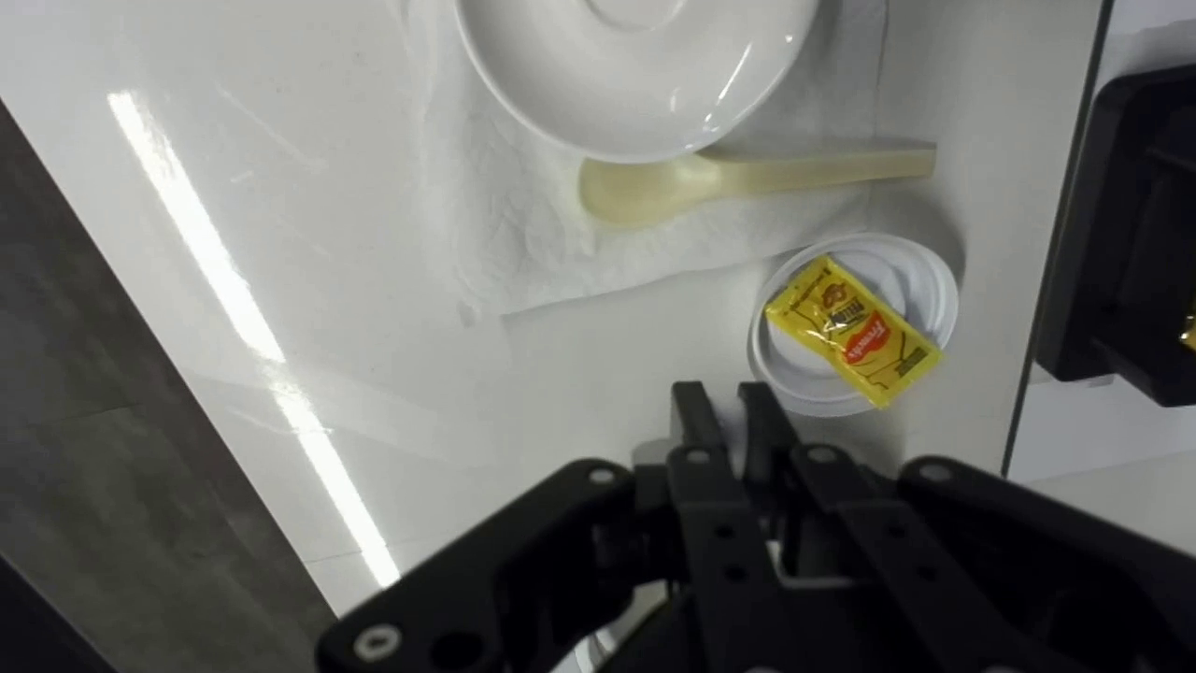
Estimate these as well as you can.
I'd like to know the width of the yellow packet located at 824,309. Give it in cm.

Best guess: 3.4 cm.

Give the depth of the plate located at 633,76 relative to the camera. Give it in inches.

About 9.4 in.

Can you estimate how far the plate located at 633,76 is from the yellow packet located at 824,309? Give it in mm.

Roughly 132 mm.

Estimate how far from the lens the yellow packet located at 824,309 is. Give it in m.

Approximately 0.299 m.

